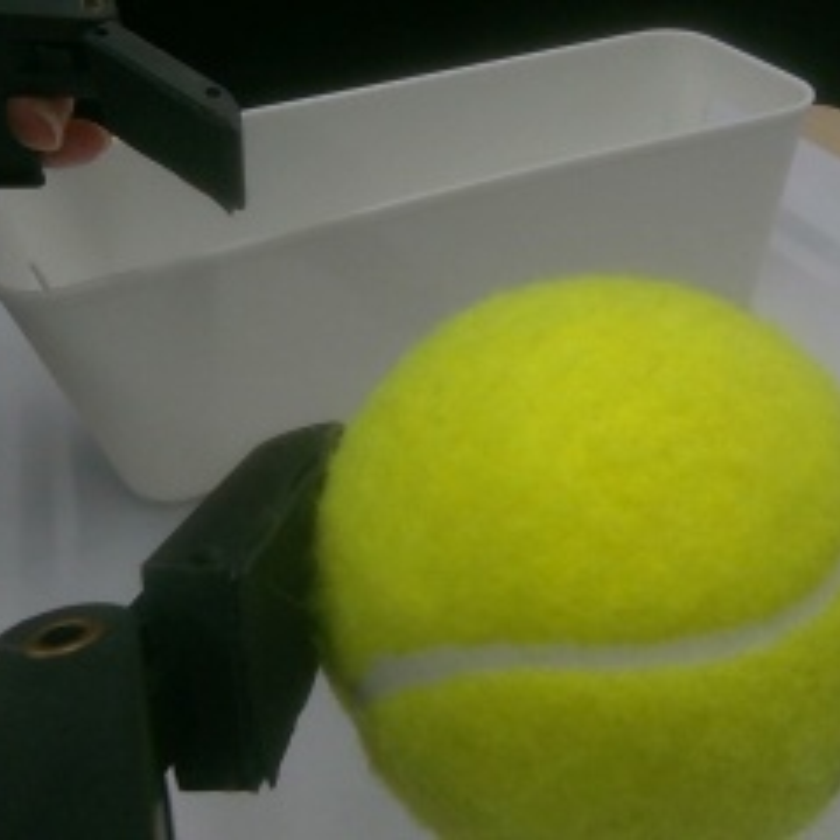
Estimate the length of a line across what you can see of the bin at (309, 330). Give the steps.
True size ≈ 27.2 cm
Opposite edges: (44, 360), (810, 89)
Apparent size = sqrt((810 - 44)^2 + (360 - 89)^2) = 813 px
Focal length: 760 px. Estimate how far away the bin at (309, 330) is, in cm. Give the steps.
Depth = focal length * true size / apparent size = 760 * 27.2 / 813 = 25.4 cm
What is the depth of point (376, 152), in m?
0.30
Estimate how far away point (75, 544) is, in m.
0.26
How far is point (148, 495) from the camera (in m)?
0.26
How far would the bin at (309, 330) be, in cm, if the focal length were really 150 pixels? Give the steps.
Depth = focal length * true size / apparent size = 150 * 27.2 / 813 = 5.0 cm
